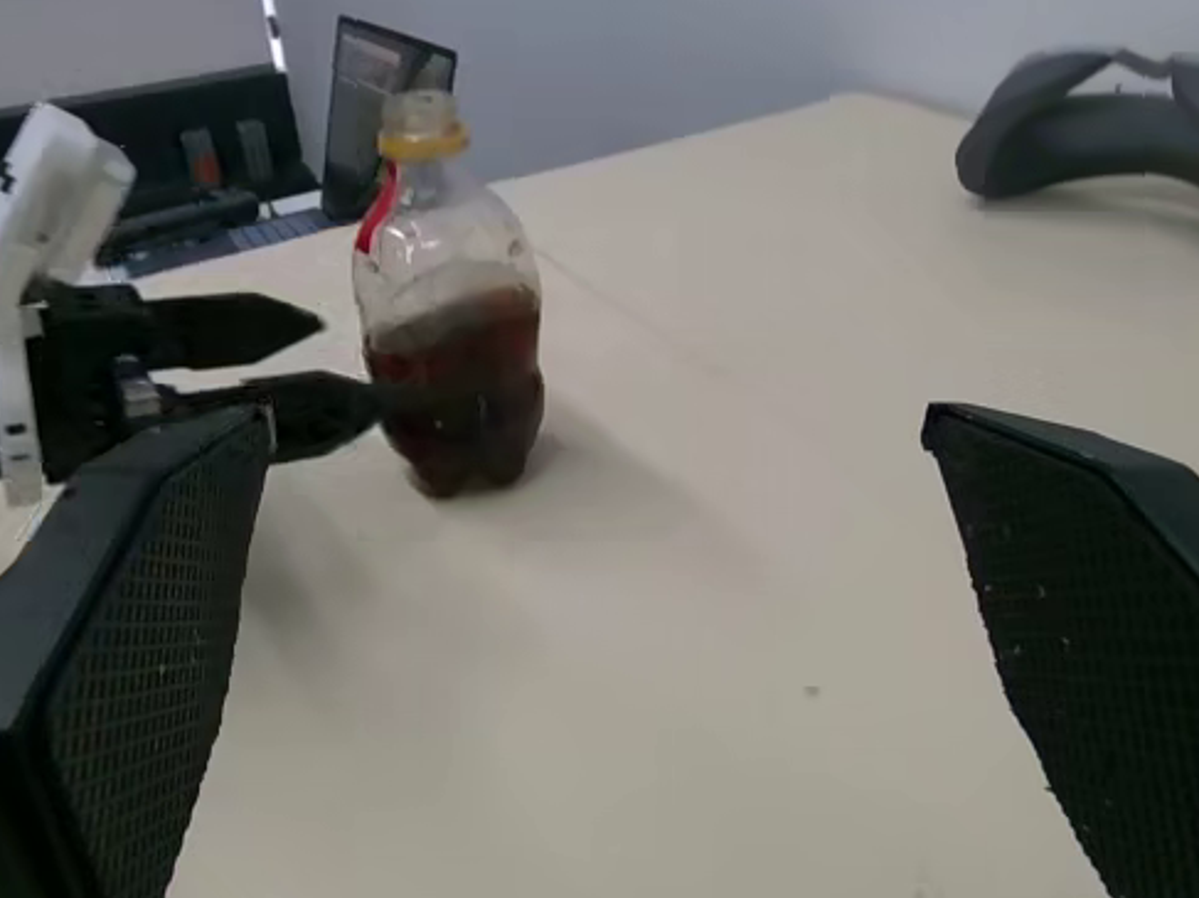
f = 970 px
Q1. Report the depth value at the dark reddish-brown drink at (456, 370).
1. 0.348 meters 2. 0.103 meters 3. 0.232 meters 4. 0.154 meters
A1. 1

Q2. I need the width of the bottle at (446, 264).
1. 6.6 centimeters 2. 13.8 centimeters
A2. 1

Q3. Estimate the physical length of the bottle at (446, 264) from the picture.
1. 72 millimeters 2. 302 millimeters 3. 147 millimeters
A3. 3

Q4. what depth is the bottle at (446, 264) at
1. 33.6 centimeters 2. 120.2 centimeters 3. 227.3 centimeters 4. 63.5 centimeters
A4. 1

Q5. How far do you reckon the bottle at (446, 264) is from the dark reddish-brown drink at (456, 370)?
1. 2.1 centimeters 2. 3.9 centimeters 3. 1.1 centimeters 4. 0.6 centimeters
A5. 2

